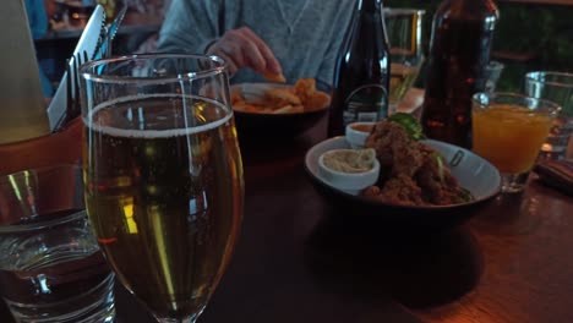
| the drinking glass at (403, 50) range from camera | 94.7 centimetres |
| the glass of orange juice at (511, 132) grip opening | 7.8 centimetres |
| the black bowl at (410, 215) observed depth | 59.0 centimetres |
